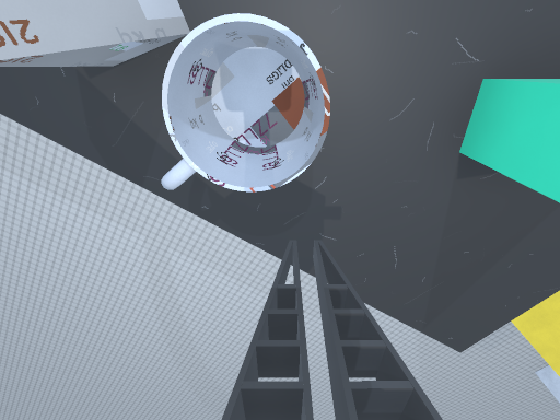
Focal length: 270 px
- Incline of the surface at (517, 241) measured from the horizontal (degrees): 0 degrees
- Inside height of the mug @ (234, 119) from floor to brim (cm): 5.9 cm
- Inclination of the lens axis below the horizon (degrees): 62 degrees
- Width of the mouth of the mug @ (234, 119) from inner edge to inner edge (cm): 7.4 cm
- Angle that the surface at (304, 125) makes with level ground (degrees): 80 degrees
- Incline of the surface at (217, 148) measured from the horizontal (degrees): 83 degrees
